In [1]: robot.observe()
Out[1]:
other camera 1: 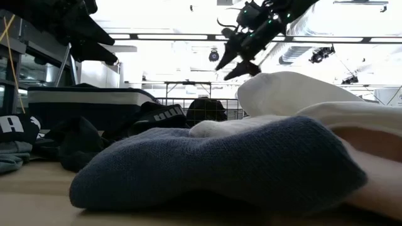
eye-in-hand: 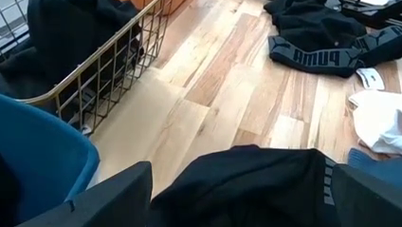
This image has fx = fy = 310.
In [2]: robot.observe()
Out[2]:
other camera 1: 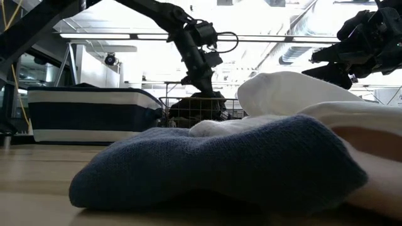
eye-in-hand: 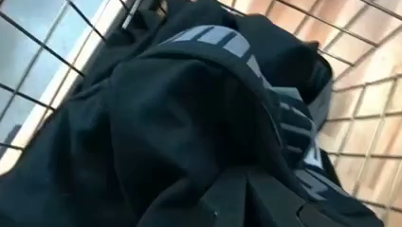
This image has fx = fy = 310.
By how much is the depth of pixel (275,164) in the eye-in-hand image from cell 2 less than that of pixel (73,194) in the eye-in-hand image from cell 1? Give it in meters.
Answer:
0.07 meters
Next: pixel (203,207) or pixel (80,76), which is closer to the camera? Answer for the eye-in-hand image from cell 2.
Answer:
pixel (203,207)
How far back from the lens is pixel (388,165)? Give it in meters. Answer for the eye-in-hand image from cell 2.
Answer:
0.24 meters
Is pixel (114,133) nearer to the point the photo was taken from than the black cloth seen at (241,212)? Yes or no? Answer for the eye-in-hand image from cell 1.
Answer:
no
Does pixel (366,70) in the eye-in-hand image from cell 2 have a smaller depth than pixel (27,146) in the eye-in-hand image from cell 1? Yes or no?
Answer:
no
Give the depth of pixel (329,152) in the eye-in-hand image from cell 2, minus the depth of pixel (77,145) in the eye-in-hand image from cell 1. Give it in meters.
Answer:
0.06 meters
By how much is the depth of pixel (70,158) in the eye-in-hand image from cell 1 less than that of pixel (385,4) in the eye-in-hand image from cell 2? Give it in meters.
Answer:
0.08 meters
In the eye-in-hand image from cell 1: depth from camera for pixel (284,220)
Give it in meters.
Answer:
0.24 meters
